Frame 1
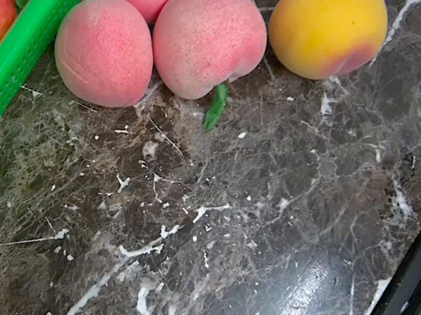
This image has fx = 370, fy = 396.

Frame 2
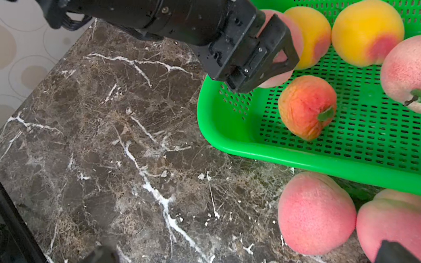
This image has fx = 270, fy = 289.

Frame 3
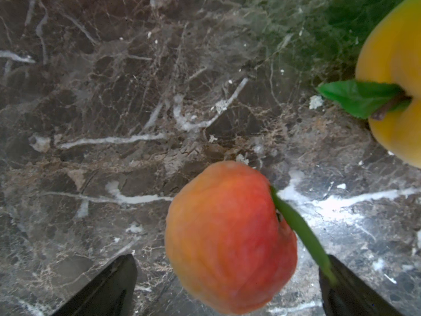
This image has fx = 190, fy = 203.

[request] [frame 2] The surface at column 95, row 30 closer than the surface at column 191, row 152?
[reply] no
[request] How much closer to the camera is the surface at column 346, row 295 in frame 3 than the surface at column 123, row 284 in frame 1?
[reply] 0.189 m
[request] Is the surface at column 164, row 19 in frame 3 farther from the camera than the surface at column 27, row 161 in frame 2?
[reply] no
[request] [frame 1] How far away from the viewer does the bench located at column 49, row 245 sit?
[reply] about 0.252 m
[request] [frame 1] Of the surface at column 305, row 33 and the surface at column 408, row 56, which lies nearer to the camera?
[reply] the surface at column 305, row 33
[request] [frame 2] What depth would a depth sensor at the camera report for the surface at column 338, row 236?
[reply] about 0.249 m
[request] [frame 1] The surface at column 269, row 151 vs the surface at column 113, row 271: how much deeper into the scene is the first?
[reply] about 0.066 m
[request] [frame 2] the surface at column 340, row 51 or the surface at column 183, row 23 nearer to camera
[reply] the surface at column 183, row 23
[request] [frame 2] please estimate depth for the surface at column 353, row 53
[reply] about 0.303 m
